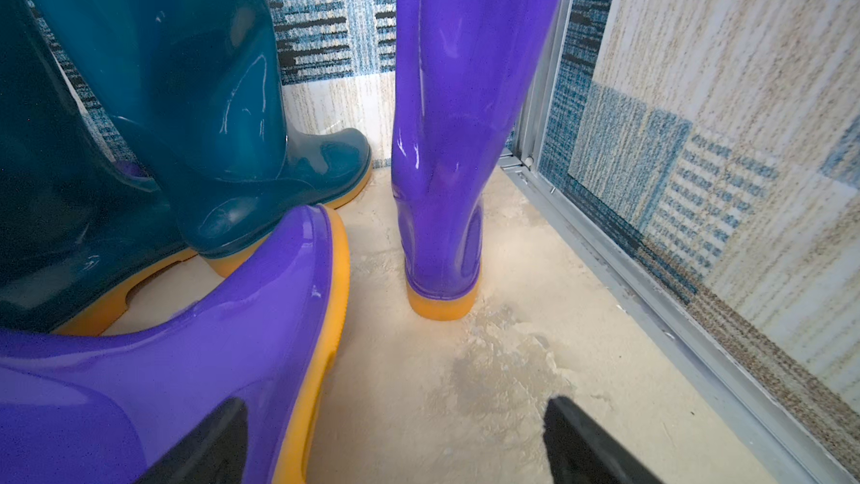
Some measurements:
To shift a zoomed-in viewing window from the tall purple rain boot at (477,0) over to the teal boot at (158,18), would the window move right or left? left
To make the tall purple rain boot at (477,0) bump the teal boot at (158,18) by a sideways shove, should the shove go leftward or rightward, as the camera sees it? leftward
